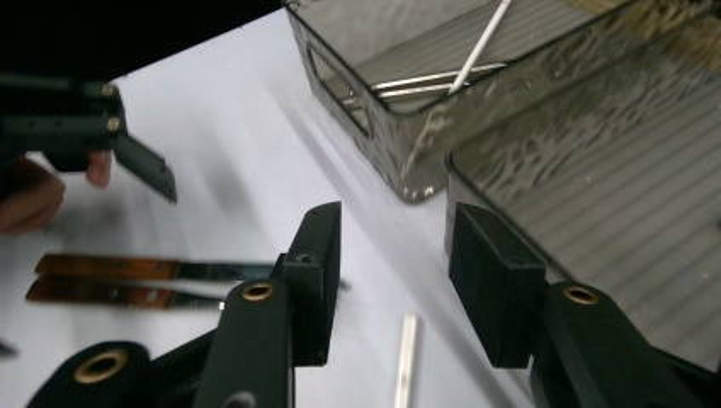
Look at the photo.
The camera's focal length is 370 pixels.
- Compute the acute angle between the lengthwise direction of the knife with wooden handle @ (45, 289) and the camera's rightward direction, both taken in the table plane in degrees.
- About 7 degrees
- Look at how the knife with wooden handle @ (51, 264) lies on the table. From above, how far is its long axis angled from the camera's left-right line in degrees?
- About 5 degrees
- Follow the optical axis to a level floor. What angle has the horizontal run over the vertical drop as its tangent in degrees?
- About 36 degrees
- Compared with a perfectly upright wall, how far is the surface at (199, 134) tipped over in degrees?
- About 90 degrees
